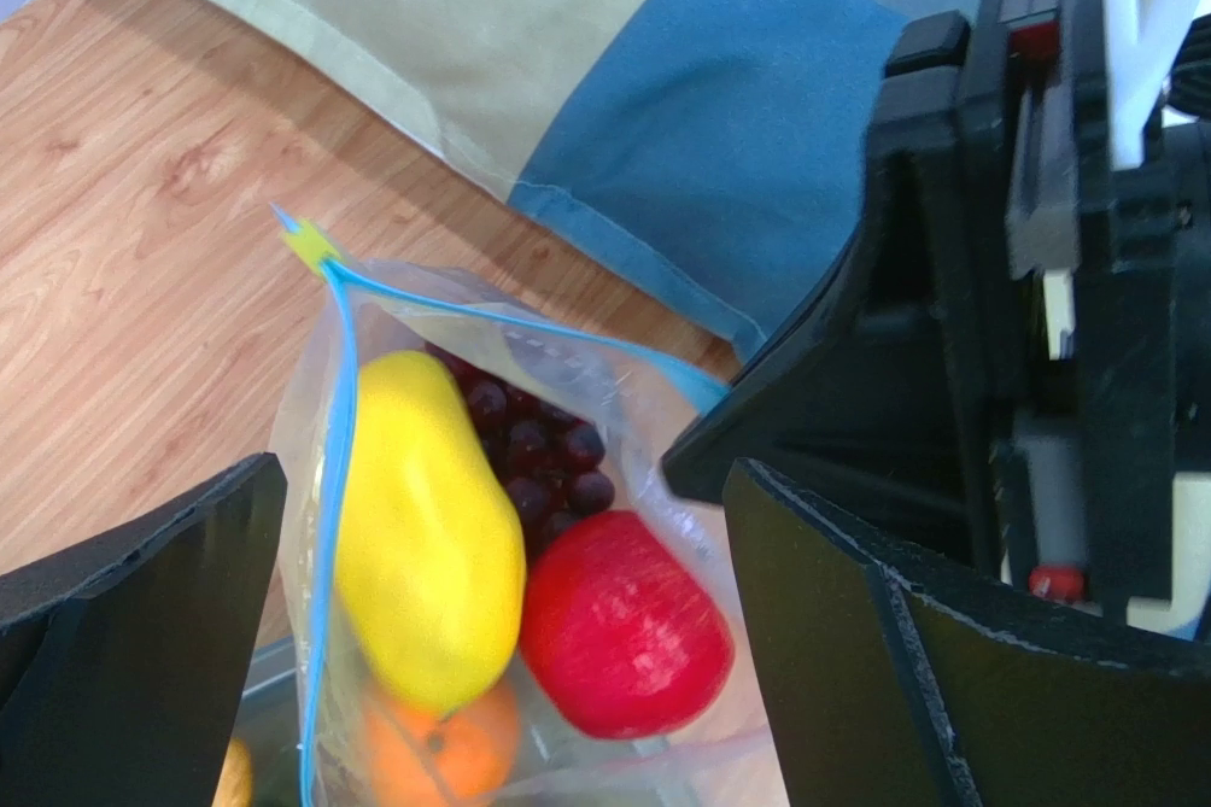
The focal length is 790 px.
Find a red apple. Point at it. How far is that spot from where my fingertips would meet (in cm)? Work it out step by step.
Where the fingertips would meet: at (504, 480), depth ~ 14.9 cm
Red apple: at (622, 633), depth ~ 25.2 cm
Forward = object depth - fingertip depth = 25.2 - 14.9 = 10.3 cm
Right of the fingertips ~ 3.8 cm
Down from the fingertips ~ 6.3 cm
Straight-line distance = sqrt(forward**2 + right**2 + down**2) = sqrt(10.3**2 + 3.8**2 + 6.3**2) = 12.7 cm
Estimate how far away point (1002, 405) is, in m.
0.126
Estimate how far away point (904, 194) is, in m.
0.115
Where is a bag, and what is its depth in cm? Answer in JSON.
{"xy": [440, 700], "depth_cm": 26.1}
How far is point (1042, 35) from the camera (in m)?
0.115
